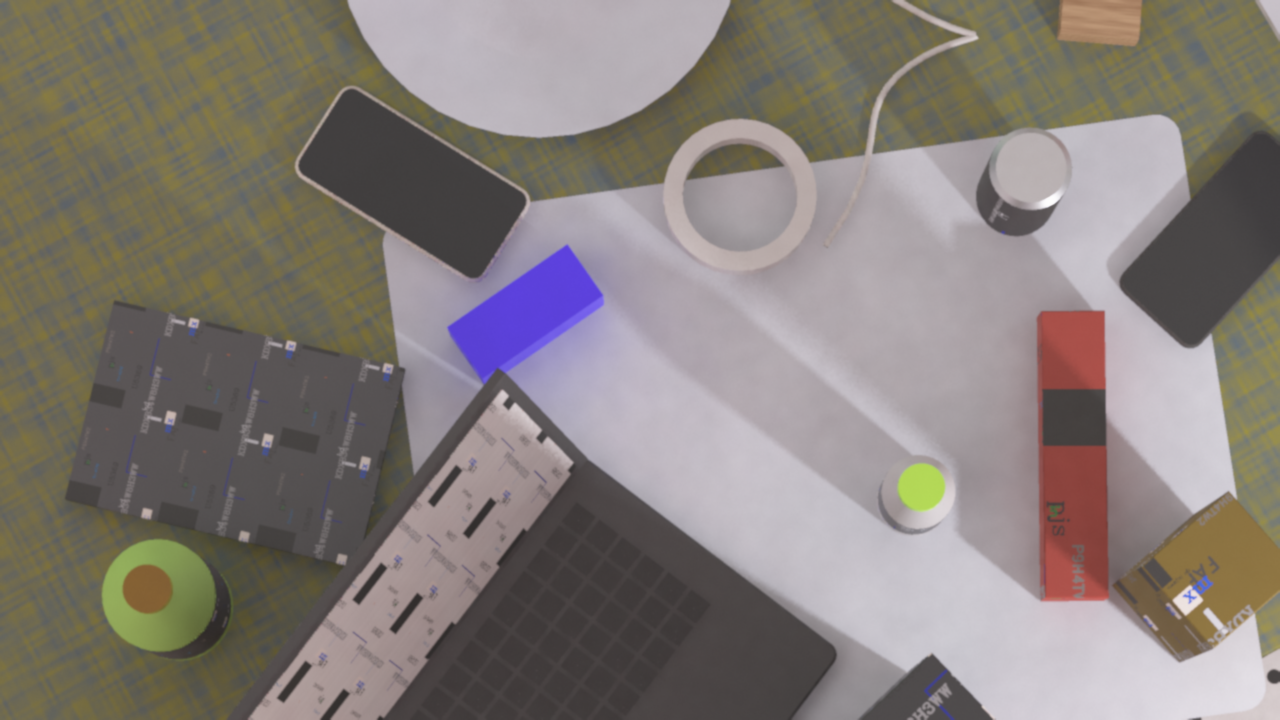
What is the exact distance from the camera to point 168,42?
10.324ft

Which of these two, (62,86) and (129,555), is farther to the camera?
(62,86)

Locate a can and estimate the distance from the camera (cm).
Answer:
[1023,181], 299.9 cm

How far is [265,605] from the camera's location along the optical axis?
10.189 feet

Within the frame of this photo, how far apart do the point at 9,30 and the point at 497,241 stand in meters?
0.357

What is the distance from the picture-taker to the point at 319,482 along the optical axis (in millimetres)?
3103

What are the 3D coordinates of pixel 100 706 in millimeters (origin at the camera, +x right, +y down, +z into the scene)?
(-355, 228, 3099)

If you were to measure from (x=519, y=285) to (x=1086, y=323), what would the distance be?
372 mm

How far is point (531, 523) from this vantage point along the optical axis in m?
3.088

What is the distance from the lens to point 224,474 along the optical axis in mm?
3104

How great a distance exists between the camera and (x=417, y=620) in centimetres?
303.0

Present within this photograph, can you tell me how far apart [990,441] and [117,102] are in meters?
0.624

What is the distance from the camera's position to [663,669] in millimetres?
3088

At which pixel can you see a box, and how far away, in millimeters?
(1072,456), 3076 millimeters

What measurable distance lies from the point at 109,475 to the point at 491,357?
0.267 metres

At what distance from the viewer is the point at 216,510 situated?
310.1 centimetres

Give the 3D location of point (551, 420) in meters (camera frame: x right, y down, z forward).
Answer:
(-0.057, 0.039, 3.020)
